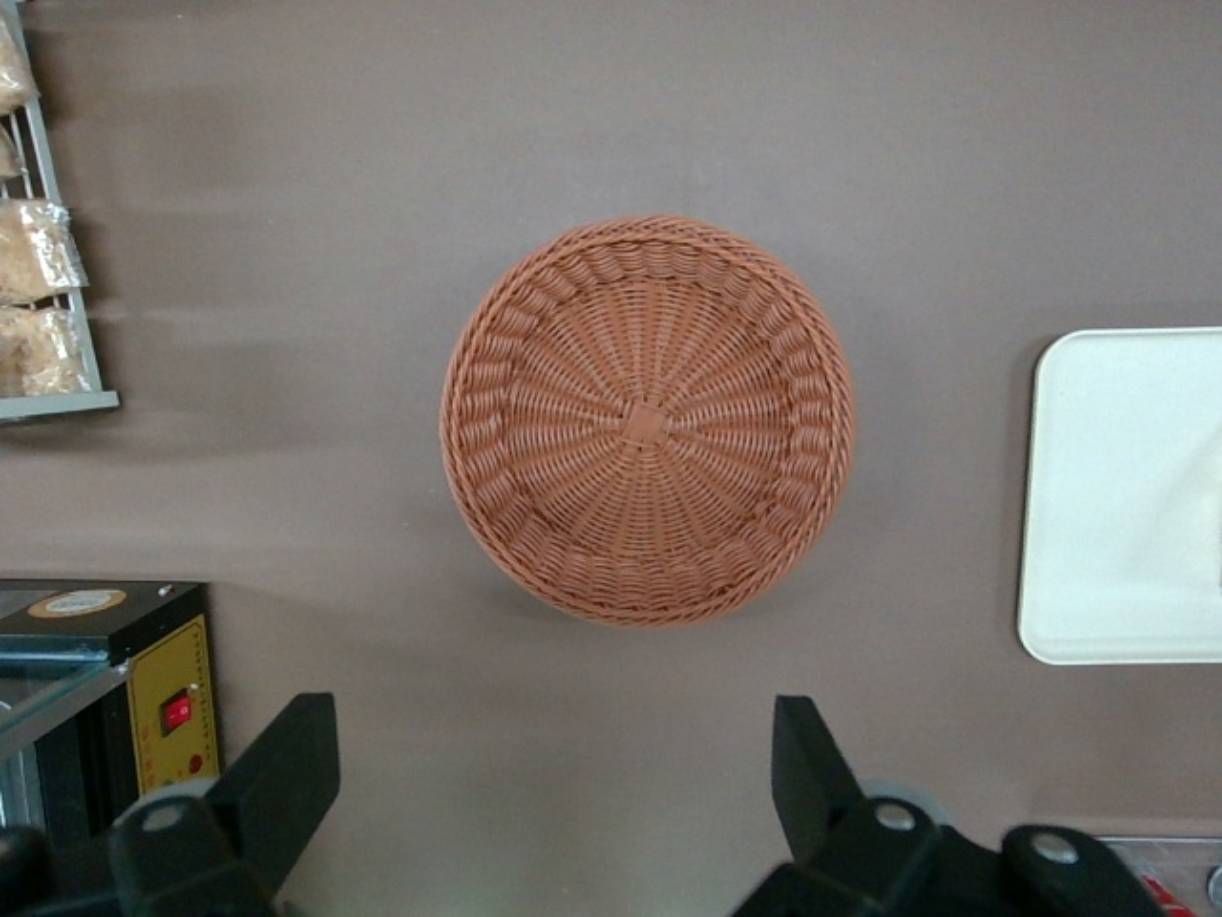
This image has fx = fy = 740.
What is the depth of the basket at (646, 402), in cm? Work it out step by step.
Real size ~ 28.8 cm
Opposite edges: (442, 421), (852, 421)
Size in pixels = 852 - 442 = 410 px
Distance from the camera = focal length * real size / size in pixels = 740 * 28.8 / 410 = 52.0 cm
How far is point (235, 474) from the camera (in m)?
0.60
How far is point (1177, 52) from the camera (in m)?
0.52
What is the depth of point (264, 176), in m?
0.56
